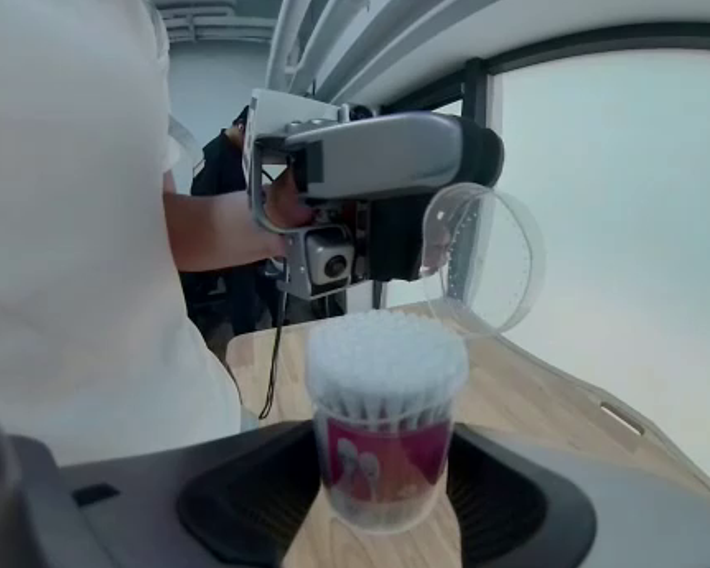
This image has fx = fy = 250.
camera range to the surface at column 261, row 116: 14.3cm.
less depth (the surface at column 414, row 384 vs the surface at column 242, row 96): The surface at column 414, row 384.
camera-nearest of the surface at column 445, row 106 and the surface at column 300, row 381: The surface at column 300, row 381.
the surface at column 467, row 529 z-depth: 5.6cm.
the surface at column 251, row 399 to the surface at column 300, row 381 straight line: 10.8cm.
the surface at column 251, row 399 camera depth: 45.3cm.
